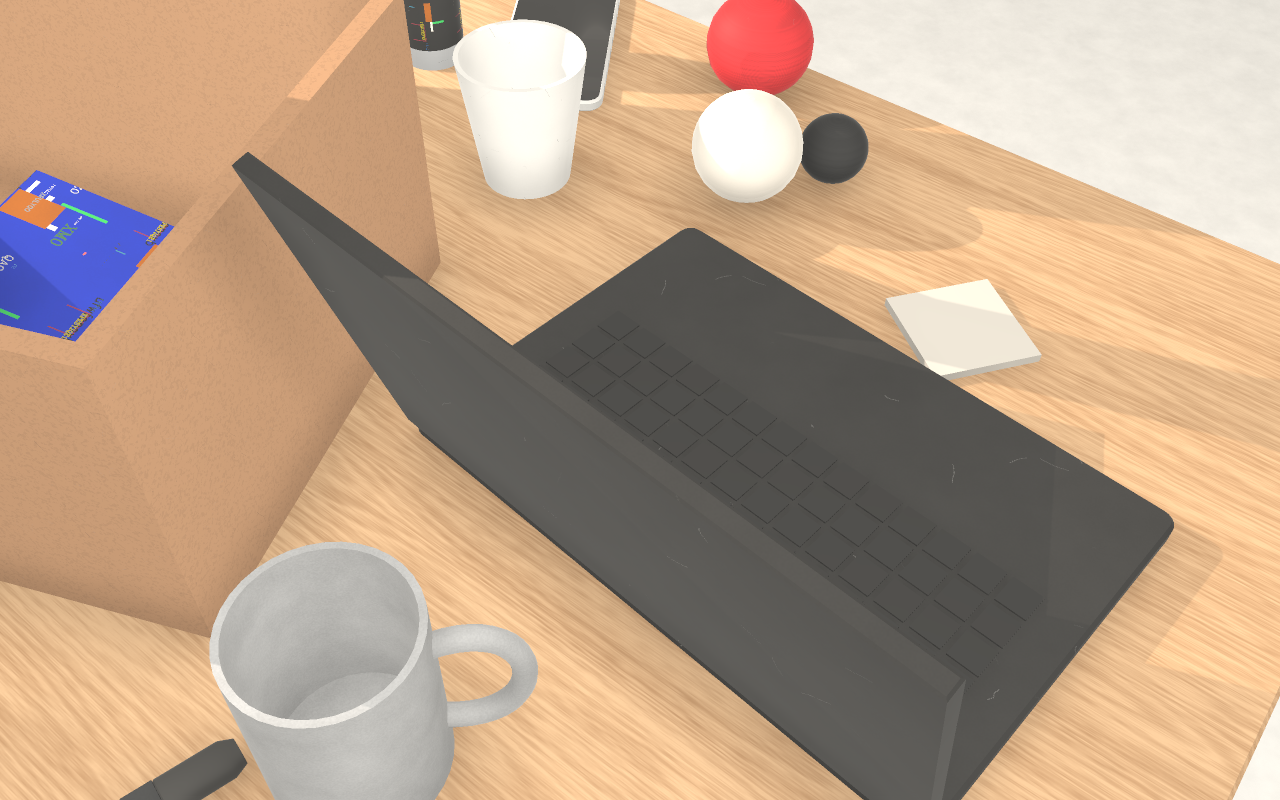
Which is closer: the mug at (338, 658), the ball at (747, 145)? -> Going with the mug.
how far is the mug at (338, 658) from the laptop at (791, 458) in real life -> 23.0 cm or so.
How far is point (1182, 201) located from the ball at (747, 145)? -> Approximately 177.5 cm.
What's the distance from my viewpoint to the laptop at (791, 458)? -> I'd estimate 57.5 cm.
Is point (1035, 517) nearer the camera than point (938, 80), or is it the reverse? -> It's point (1035, 517).
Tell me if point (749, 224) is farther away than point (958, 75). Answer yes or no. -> No
